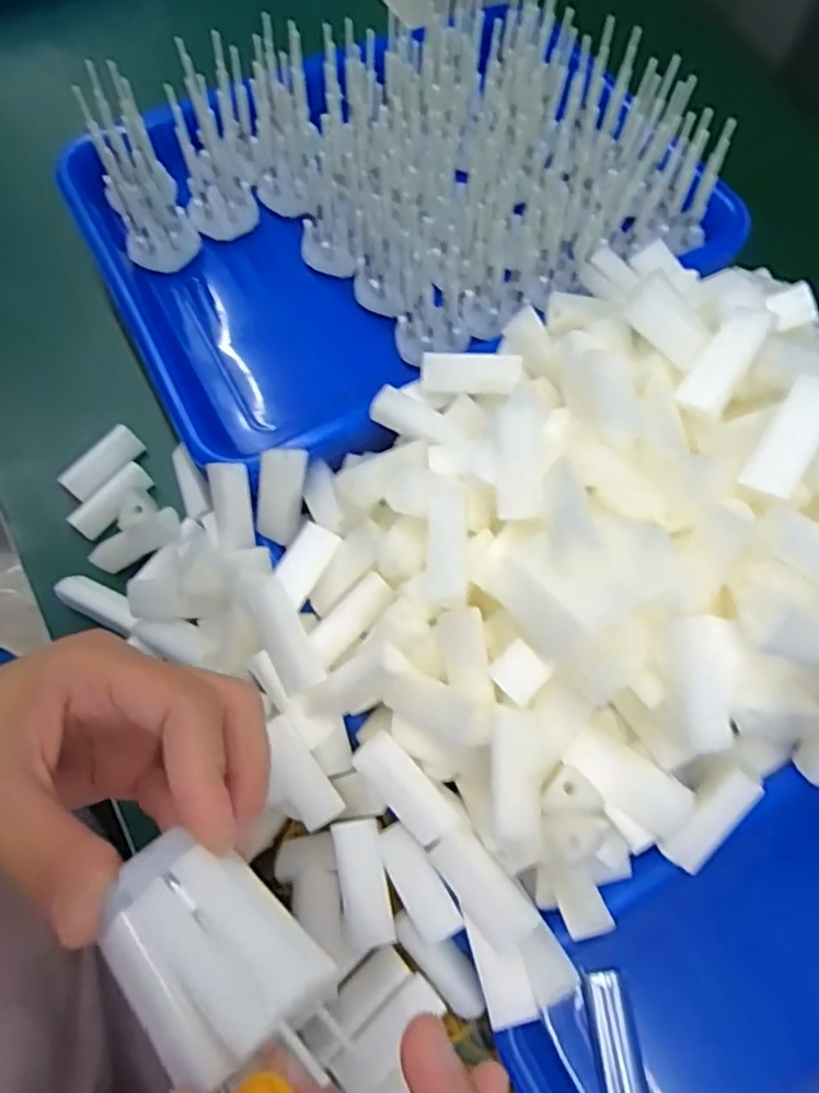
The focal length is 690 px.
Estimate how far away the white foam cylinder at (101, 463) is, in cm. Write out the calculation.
Opposite edges: (69, 492), (135, 434)
True size ≈ 4.8 cm
Apparent size = √((135 − 69)² + (492 − 434)²) = 88 px
Depth = focal length × true size / apparent size = 690 × 4.8 / 88 = 37.6 cm
